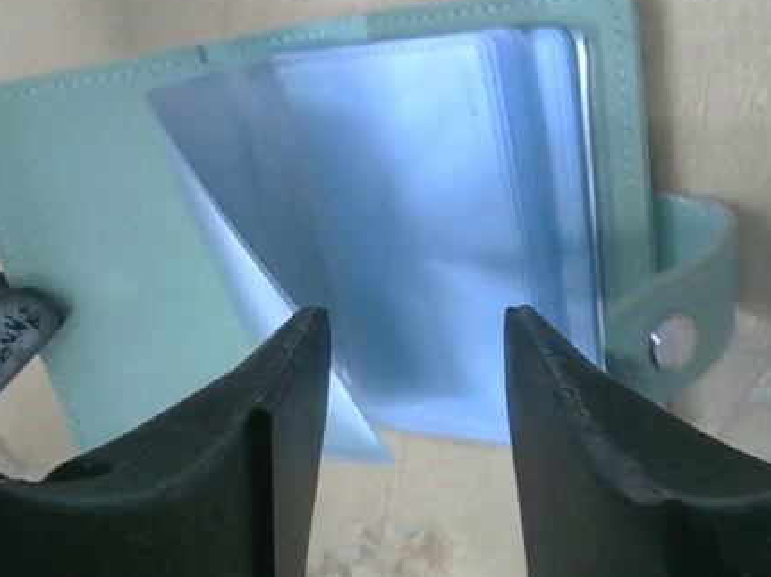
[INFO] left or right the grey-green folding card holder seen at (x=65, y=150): Left
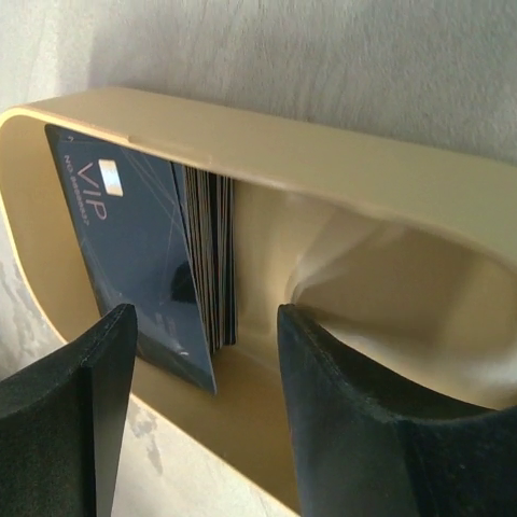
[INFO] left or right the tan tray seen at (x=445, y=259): Right
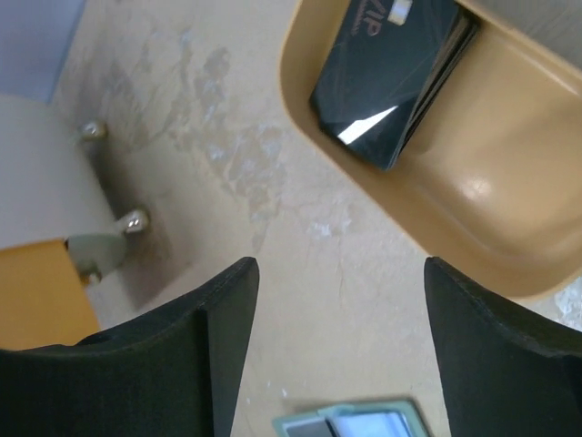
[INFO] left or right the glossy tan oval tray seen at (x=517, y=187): Right
